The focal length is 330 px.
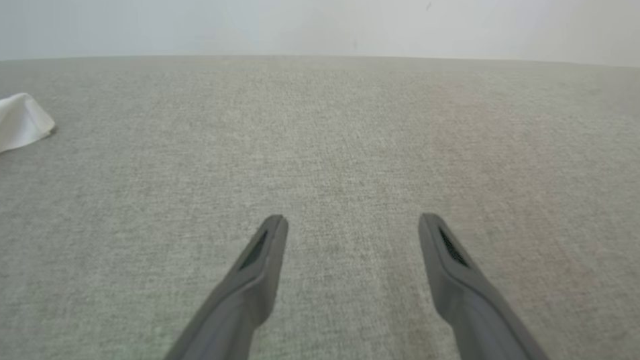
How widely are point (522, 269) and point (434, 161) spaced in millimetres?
66

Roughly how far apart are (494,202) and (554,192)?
0.04 metres

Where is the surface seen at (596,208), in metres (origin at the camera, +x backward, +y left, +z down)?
(-0.147, -0.131, 0.014)

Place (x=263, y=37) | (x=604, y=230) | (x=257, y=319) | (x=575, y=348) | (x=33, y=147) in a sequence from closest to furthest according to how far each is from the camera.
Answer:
(x=257, y=319), (x=575, y=348), (x=604, y=230), (x=33, y=147), (x=263, y=37)

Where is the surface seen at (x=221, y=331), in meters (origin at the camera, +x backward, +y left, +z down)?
(-0.066, 0.019, 0.029)

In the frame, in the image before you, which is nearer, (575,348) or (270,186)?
(575,348)

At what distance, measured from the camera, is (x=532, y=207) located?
14.6 cm

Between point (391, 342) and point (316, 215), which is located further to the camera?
point (316, 215)

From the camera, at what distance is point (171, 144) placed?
0.17m

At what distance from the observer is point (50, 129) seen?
17.7 centimetres

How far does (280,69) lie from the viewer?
26.4 centimetres

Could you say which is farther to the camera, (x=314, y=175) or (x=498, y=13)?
(x=498, y=13)

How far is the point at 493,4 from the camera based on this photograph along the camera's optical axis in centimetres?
54.1

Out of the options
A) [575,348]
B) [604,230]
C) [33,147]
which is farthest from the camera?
[33,147]

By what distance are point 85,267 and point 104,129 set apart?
92 mm

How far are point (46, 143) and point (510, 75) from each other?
337 millimetres

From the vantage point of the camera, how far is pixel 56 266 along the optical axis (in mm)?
118

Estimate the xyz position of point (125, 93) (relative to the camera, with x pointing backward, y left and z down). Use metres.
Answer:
(-0.217, 0.124, -0.055)

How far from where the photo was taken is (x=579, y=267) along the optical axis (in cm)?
12.3

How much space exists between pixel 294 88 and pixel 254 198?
114mm

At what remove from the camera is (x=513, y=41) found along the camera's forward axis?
23.43 inches

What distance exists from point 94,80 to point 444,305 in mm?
265

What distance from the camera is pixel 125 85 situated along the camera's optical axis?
229 mm
